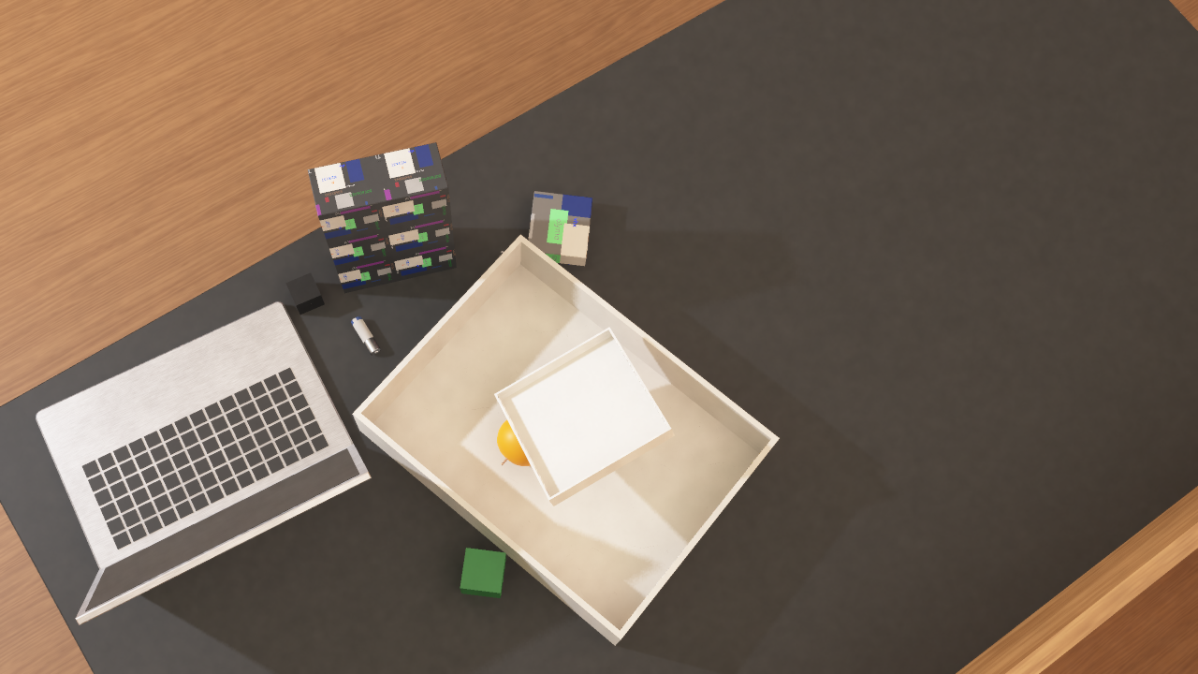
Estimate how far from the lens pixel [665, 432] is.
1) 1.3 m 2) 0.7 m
1)
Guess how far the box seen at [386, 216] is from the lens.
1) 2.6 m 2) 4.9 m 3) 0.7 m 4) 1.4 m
4)
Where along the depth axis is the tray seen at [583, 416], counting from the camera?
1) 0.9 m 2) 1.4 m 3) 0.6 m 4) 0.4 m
2)
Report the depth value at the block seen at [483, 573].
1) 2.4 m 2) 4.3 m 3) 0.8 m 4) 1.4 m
4)
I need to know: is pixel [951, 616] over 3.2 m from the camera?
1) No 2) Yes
1)
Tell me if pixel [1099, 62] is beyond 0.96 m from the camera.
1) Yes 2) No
1)
